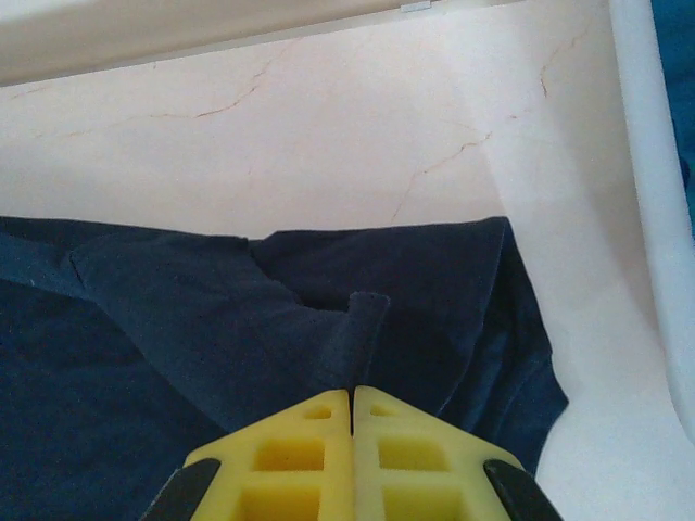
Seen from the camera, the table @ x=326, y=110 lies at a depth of 32.2 cm.
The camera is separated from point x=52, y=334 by 31.9 cm.
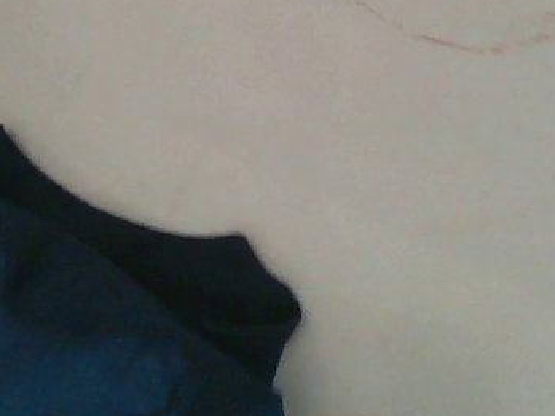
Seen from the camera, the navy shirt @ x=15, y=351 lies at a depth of 27.1 cm.
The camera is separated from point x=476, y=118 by 28.2 cm.
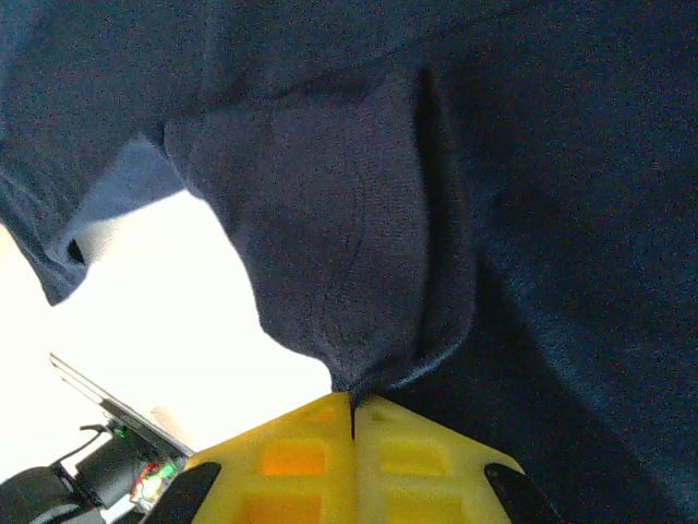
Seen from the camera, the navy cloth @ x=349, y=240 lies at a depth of 10.0 cm.
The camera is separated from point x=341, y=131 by 9.9 cm.
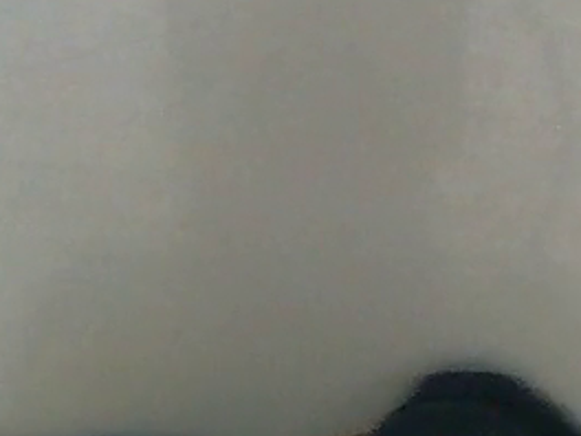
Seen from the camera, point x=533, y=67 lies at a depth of 8.1 cm.
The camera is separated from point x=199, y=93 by 8.2 cm.
